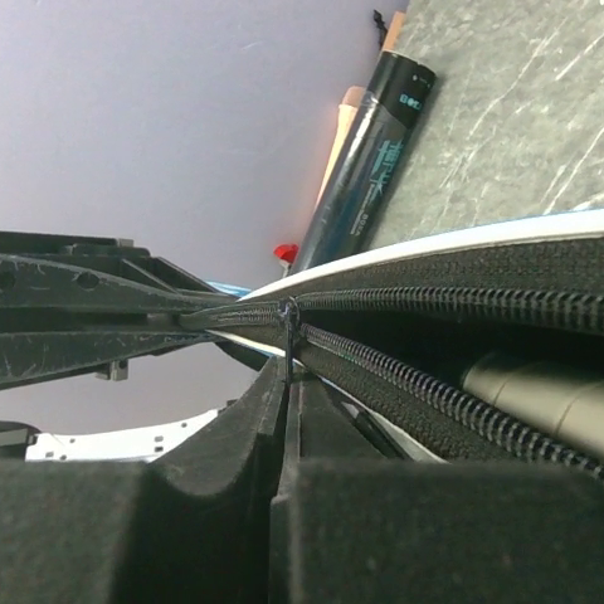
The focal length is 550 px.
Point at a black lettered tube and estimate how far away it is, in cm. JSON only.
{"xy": [402, 82], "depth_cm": 60.1}
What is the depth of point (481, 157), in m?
0.53
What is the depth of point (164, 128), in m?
0.69
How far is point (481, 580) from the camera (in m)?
0.03
